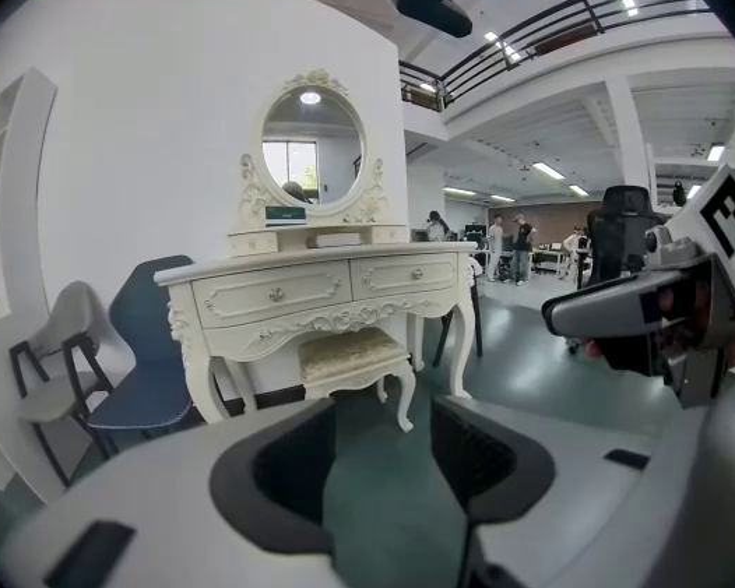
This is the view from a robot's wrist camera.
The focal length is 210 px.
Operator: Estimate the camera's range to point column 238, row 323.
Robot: 0.45 metres
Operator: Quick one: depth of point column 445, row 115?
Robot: 2.19 metres
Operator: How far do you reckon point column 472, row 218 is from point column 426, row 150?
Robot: 2.52 metres
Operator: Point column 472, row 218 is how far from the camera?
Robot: 4.61 metres
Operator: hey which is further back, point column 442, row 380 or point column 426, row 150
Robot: point column 426, row 150
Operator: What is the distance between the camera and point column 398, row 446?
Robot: 0.70 metres
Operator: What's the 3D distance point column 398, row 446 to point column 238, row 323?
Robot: 0.71 metres
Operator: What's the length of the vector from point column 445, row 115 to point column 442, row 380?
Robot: 3.12 metres
